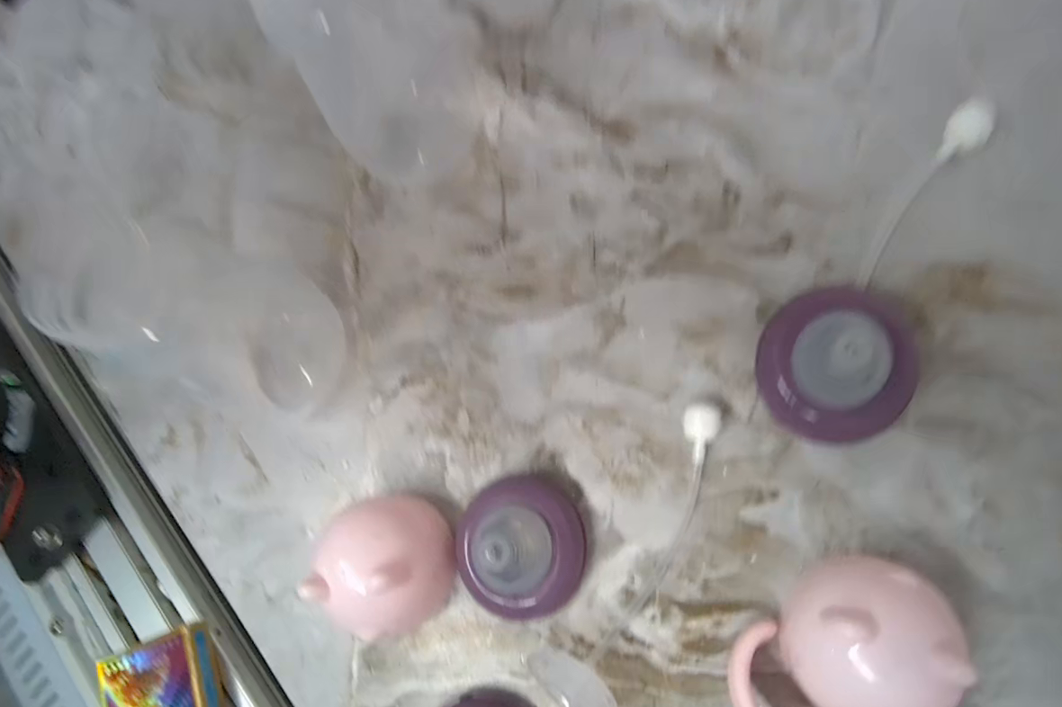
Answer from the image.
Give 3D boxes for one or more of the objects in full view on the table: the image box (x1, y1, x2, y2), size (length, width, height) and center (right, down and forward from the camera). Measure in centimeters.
1. pink bottle cap: [299, 495, 455, 641]; [6.1, 5.6, 5.0]; [-6.7, 9.8, 29.2] cm

